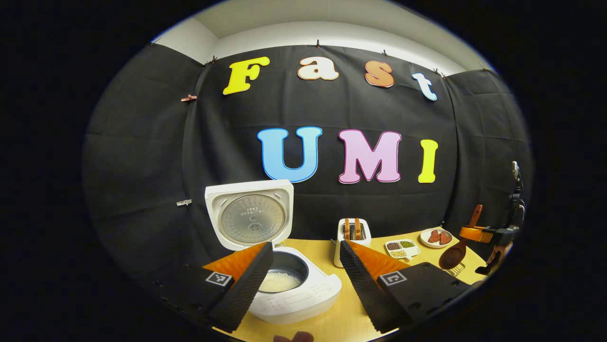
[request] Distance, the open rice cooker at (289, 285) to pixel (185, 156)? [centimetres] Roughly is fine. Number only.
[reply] 93
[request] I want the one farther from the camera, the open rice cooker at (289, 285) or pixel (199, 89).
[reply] pixel (199, 89)
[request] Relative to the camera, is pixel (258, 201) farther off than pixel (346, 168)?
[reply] no
